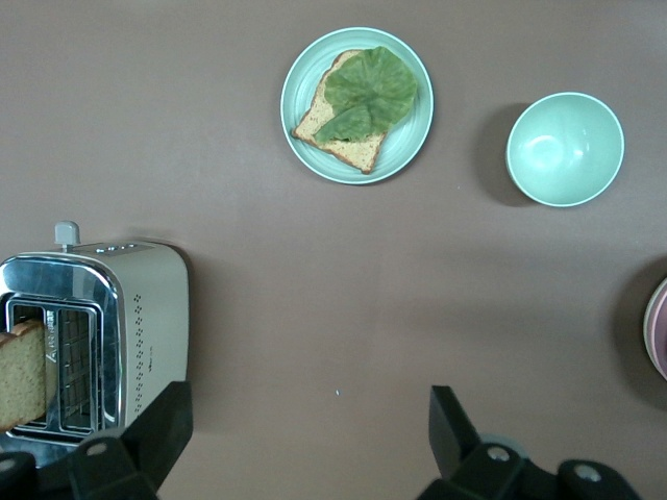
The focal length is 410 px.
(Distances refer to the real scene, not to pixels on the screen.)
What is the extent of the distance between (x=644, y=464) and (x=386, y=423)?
1.196 feet

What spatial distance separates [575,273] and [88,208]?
27.71 inches

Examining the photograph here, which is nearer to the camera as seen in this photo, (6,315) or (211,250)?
(6,315)

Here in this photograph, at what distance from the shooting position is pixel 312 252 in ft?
1.886

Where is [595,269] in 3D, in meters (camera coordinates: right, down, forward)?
(0.351, 0.020, 0.543)

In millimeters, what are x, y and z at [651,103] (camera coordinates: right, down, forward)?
(404, -194, 514)

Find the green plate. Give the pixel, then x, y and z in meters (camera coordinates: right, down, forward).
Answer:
[296,115], at (-0.054, -0.188, 0.543)

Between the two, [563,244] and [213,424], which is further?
[213,424]

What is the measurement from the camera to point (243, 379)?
1.989 ft

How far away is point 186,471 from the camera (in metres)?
0.633

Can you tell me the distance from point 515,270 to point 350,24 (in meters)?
0.400

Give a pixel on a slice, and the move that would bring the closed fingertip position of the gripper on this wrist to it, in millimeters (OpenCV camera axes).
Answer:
[22,373], offset (-325, 65, 263)

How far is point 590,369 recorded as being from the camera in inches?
21.97

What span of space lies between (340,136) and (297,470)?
1.627 ft

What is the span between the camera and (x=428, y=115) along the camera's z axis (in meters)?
0.524

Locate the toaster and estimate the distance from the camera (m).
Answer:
(104, 333), 0.426 m

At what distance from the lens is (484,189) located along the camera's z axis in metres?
0.545

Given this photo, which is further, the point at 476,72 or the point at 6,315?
the point at 476,72

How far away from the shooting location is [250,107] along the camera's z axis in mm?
560

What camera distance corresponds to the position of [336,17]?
0.536 m
